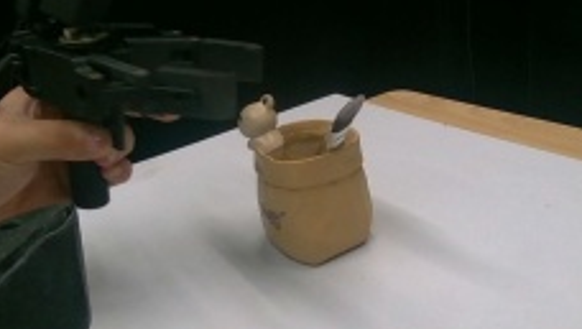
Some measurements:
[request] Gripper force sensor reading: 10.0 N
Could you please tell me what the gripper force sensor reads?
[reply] The gripper force sensor reads 10.0 N.
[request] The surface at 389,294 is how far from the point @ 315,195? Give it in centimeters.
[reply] 7.6 cm
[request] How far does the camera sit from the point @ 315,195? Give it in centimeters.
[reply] 34.9 cm
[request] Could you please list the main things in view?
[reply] Gripper, hand, tan sack-shaped container, white surface
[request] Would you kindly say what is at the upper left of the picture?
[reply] It is a black gripper-like device held by a hand.
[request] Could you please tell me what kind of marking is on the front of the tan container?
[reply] A small dark marking
